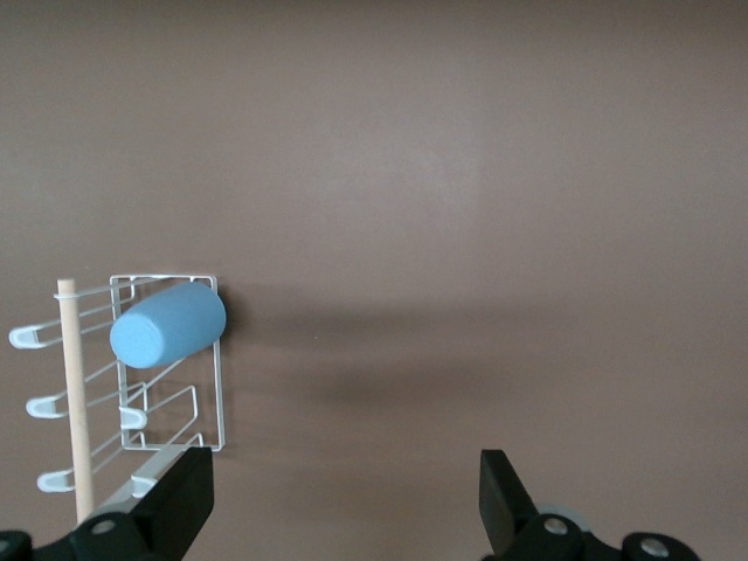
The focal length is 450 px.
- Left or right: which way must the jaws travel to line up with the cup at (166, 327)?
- Left
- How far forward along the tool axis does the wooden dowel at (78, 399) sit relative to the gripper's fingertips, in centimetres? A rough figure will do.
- 24 centimetres
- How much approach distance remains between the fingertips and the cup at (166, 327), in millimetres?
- 264 millimetres
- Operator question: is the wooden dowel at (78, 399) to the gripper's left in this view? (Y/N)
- Y
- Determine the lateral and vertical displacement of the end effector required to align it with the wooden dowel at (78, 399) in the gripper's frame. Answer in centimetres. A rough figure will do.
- Left: 26 centimetres, down: 6 centimetres
